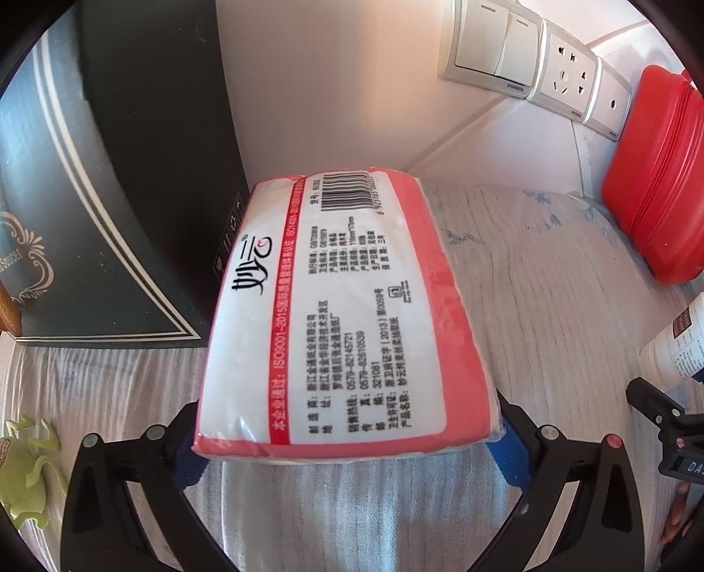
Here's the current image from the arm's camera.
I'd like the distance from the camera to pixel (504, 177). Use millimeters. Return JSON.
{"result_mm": 200}
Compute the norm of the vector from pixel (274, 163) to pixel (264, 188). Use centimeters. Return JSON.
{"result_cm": 7.4}
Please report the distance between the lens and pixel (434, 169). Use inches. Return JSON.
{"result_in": 7.6}
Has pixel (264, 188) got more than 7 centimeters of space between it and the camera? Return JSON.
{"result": true}
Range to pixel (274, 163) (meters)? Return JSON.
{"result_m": 0.168}
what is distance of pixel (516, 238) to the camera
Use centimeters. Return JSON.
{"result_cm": 16.7}
